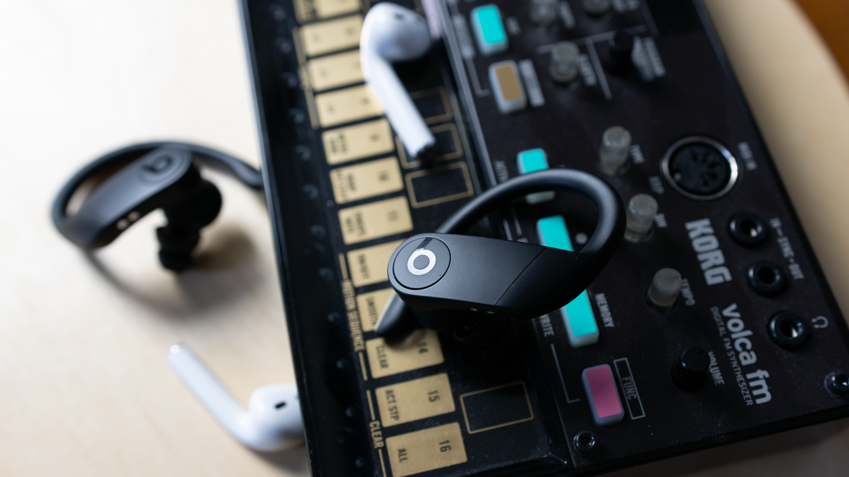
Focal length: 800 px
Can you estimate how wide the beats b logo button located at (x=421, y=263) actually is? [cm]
1.1 cm
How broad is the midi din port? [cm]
1.4 cm
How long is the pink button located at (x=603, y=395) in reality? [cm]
1.2 cm
